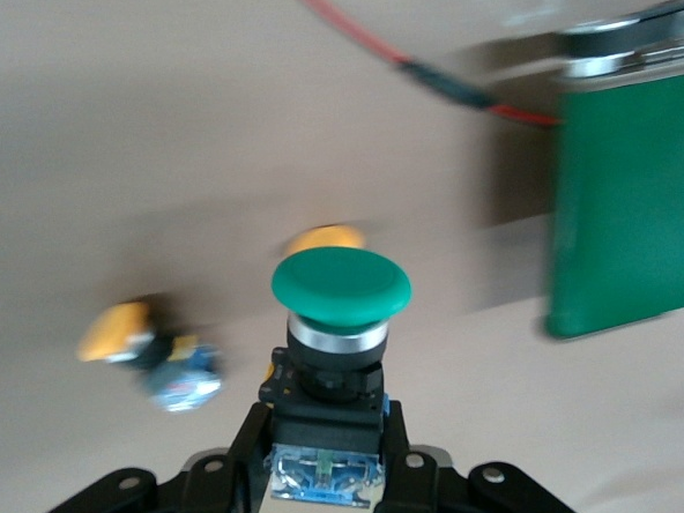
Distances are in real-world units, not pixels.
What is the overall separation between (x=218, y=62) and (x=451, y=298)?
218mm

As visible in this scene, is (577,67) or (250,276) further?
(250,276)

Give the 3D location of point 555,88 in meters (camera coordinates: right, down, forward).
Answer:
(0.128, -0.101, 0.264)

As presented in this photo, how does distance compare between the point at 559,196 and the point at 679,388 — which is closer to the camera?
the point at 559,196

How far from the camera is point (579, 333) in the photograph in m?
0.271

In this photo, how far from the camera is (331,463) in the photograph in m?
0.142

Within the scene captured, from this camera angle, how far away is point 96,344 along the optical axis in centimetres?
26.3

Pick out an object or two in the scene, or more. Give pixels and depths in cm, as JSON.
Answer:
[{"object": "green-capped button", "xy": [341, 290], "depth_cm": 13.2}, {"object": "yellow button", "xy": [118, 332], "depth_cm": 26.3}]

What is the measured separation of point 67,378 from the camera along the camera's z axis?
304 mm

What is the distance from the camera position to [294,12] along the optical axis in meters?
0.223

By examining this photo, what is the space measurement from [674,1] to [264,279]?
0.289 m

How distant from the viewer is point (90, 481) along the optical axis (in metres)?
0.353

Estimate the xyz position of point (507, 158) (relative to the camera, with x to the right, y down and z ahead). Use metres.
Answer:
(0.106, -0.062, 0.282)

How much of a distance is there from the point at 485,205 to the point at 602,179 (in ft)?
0.267

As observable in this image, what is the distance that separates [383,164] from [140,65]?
13.9 centimetres

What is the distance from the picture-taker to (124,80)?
224mm

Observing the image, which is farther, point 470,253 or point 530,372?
point 530,372

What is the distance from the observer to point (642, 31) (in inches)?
7.76
